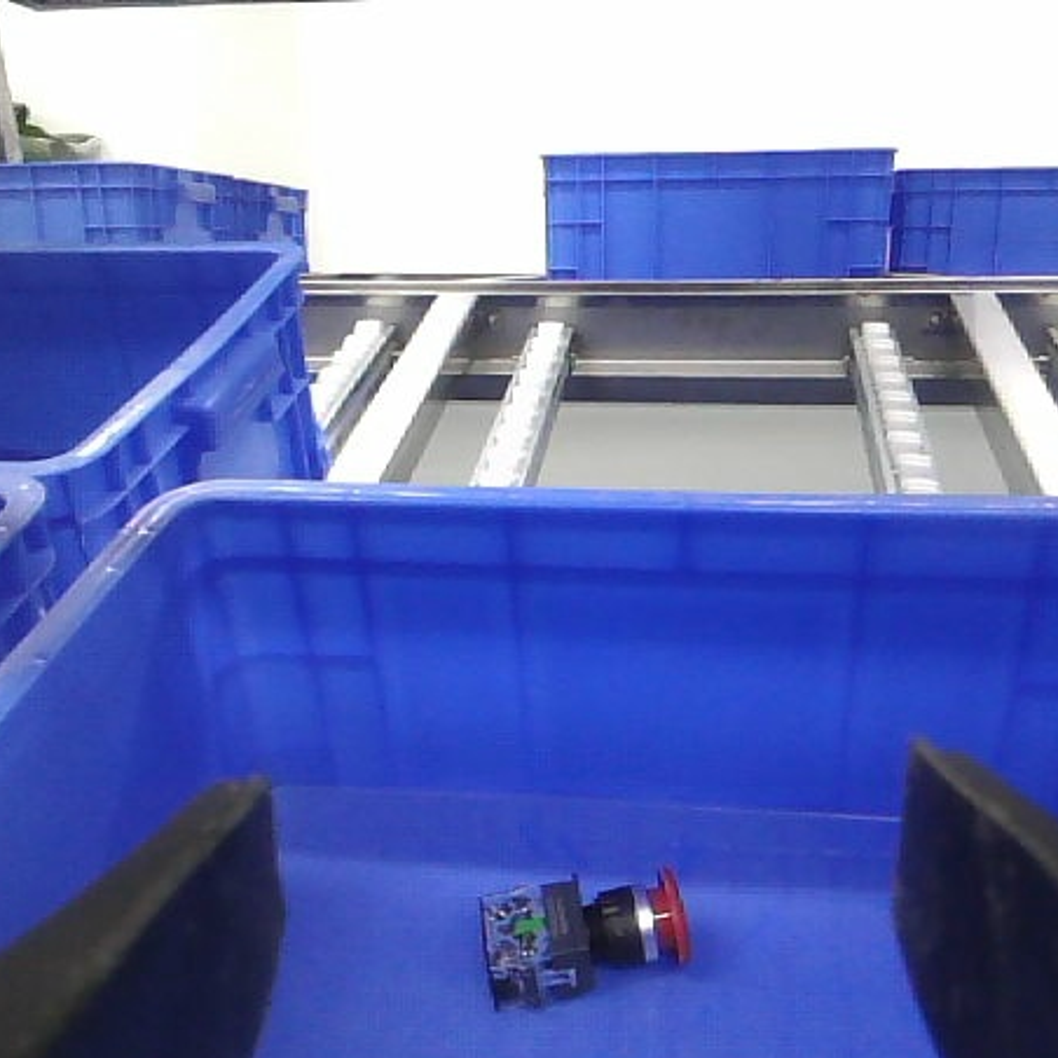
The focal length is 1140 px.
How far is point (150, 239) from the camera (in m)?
1.485
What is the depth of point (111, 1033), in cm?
8.0
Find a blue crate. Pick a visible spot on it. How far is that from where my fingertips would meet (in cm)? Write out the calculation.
Where the fingertips would meet: at (586, 848), depth ≈ 11.7 cm
Blue crate: at (682, 216), depth ≈ 133.8 cm
Ahead = object depth − fingertip depth = 133.8 − 11.7 = 122.1 cm
Right of the fingertips ≈ 11.9 cm
Down from the fingertips ≈ -40.5 cm
Distance = √(ahead² + right² + down²) = √(122.1² + 11.9² + (-40.5)²) = 129.2 cm
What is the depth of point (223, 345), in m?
0.608
